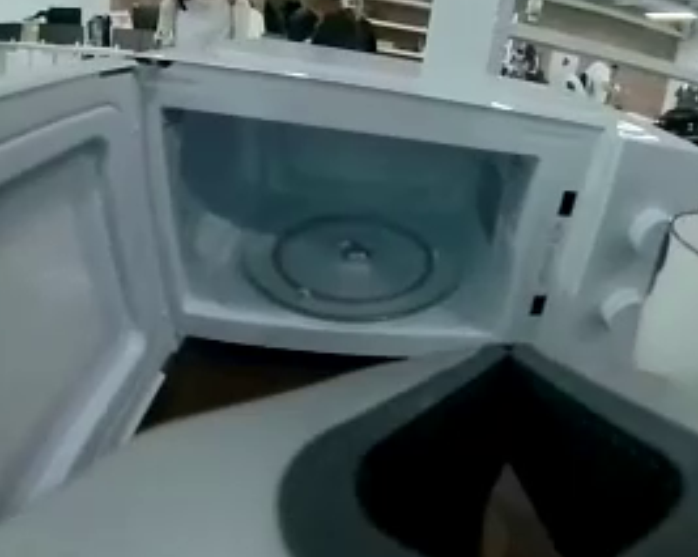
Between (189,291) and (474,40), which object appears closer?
(189,291)

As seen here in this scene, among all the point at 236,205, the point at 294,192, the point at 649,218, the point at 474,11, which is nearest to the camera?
the point at 649,218

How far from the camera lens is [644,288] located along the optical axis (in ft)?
0.870

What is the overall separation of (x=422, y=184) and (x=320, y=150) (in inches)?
5.66

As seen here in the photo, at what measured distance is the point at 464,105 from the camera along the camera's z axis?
0.759 feet

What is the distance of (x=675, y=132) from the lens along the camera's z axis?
125.5 centimetres

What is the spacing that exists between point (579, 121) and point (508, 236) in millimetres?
120

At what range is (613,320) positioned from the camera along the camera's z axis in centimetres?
26.9

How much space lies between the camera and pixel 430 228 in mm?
504

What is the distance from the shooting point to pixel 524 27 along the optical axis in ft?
3.476

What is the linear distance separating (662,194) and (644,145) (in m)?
0.046

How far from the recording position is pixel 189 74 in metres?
0.248

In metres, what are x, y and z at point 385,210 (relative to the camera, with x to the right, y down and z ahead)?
(0.046, -0.090, 0.536)

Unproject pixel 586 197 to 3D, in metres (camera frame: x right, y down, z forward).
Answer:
(0.169, -0.053, 0.247)

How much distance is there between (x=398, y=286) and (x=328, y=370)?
104 mm

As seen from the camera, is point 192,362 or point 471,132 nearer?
point 471,132

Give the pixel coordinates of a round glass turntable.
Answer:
(354, 265)

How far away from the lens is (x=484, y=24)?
101.1 cm
